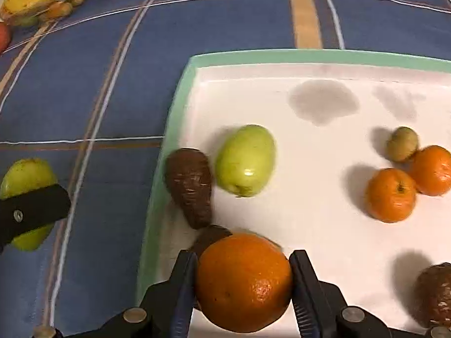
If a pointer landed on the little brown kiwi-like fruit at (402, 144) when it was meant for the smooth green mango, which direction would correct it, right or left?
left
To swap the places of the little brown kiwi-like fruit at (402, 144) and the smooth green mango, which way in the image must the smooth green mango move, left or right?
right
